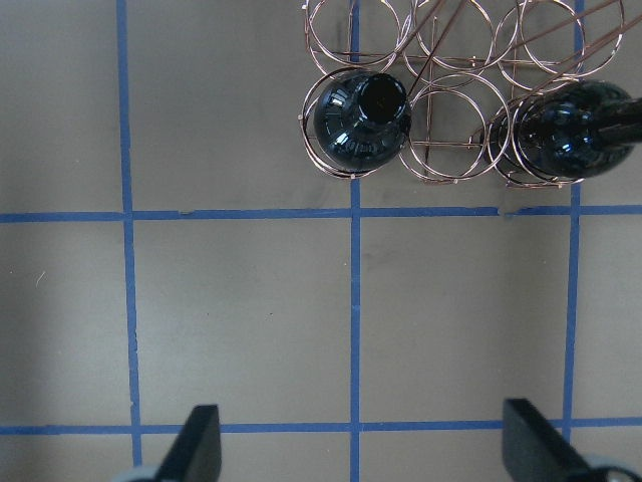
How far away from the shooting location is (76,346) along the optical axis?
0.509 m

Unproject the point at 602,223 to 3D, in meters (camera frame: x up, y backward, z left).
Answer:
(0.016, -0.503, -0.300)

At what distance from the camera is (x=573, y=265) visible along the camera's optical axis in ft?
1.662

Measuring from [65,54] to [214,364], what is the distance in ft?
1.194

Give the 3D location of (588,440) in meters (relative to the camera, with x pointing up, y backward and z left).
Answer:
(-0.229, -0.523, -0.297)

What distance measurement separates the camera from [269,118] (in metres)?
0.490

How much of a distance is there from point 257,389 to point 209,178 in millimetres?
237

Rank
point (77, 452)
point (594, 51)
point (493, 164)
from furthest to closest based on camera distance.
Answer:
point (77, 452) > point (594, 51) > point (493, 164)

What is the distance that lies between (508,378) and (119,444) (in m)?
0.441

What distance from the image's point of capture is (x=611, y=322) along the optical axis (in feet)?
1.680

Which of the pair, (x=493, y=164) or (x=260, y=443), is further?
(x=260, y=443)

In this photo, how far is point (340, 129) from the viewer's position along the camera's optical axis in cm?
31.8

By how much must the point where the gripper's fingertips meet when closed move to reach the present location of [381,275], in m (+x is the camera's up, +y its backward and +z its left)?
(0.019, -0.346, -0.049)

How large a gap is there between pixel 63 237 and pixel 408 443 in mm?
442

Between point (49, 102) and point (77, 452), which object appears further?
point (77, 452)

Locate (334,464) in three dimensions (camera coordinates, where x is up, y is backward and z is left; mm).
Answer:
(-255, -523, -9)

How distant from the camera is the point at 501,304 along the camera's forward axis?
0.510 metres

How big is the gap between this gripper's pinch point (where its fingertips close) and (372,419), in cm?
38.9

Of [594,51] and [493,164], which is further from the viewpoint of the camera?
[594,51]

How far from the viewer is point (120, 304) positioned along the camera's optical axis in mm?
505

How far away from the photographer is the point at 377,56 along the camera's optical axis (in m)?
0.485

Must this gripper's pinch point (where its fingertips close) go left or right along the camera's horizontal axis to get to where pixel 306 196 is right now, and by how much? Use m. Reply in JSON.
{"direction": "left", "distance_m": 0.033}

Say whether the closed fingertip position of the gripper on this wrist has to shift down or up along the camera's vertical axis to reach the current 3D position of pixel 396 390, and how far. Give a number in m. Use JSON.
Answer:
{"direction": "down", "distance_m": 0.109}

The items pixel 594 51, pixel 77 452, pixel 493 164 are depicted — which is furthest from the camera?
pixel 77 452

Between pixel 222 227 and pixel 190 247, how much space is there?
0.041m

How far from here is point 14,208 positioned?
0.496 meters

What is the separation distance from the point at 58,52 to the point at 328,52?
0.283 metres
